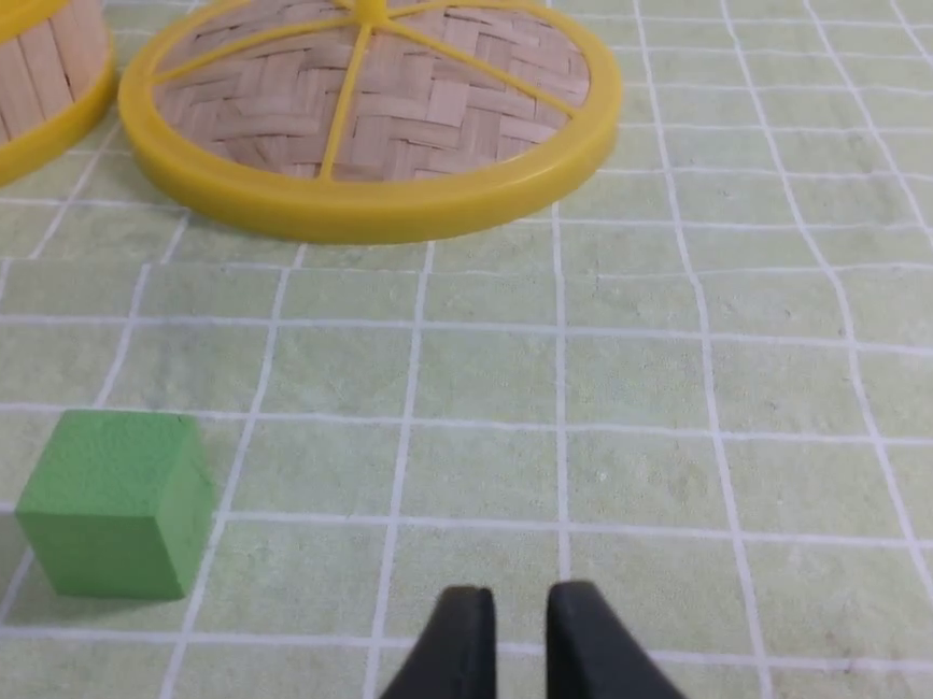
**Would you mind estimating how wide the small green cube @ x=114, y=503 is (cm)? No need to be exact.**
Roughly 5 cm.

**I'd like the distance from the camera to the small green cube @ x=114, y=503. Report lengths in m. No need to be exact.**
Estimated at 0.23 m.

